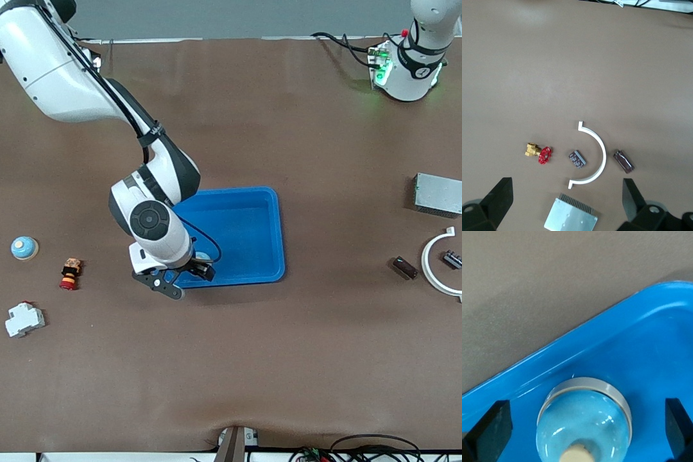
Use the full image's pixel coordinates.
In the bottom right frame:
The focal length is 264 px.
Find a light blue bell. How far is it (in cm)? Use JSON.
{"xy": [583, 425], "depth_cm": 15.0}
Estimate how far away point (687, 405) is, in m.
0.180
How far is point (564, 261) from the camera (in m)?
0.172
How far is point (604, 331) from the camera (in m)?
0.148
